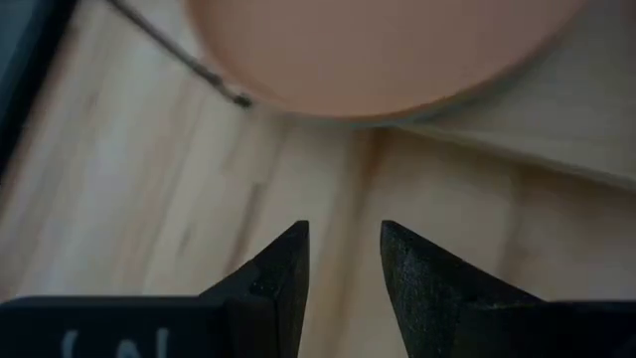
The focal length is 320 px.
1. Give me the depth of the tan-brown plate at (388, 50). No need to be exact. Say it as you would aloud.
six inches
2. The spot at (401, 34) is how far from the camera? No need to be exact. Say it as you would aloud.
six inches
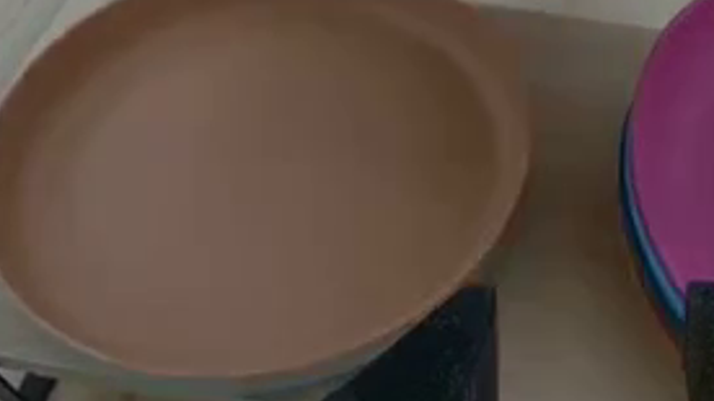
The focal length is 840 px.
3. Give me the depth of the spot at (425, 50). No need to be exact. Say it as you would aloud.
fourteen inches
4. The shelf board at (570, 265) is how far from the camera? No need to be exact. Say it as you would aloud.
eleven inches
